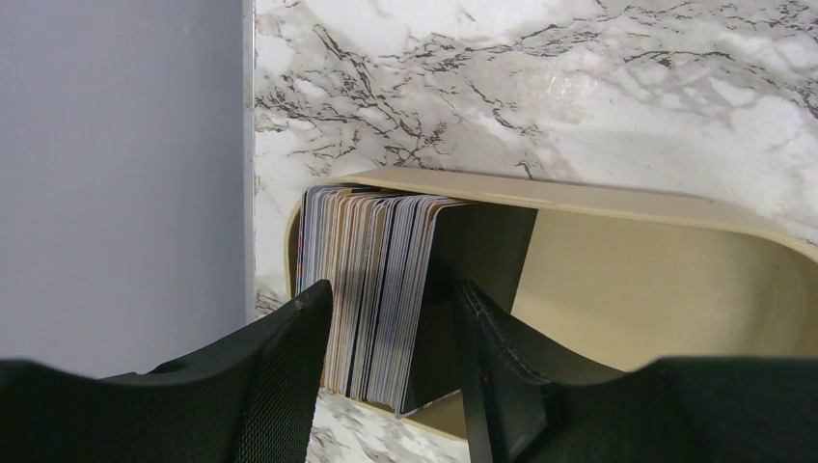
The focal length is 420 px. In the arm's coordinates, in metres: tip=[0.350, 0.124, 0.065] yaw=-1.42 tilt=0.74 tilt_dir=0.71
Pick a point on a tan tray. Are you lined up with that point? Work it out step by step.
Tan tray: at (663, 274)
Spot straight below the gripper: (392, 288)
Gap right in the image ≈ 0.088 m
Gap up in the image ≈ 0.003 m
Image right, in the arm's axes = (cos(yaw), sin(yaw)) = (cos(-1.42), sin(-1.42)) = (0.150, -0.989)
Image up, in the arm's axes = (-sin(yaw), cos(yaw)) = (0.989, 0.150)
Move = gap right · image right + gap up · image up = 0.088 · (0.150, -0.989) + 0.003 · (0.989, 0.150) = (0.016, -0.087) m
Goal = tip + move = (0.350, 0.124) + (0.016, -0.087) = (0.366, 0.037) m
Length of the move = √(0.016² + (-0.087)²) = 0.088 m
Lined up (within 0.02 m)? 0.088 ≥ 0.02, so no
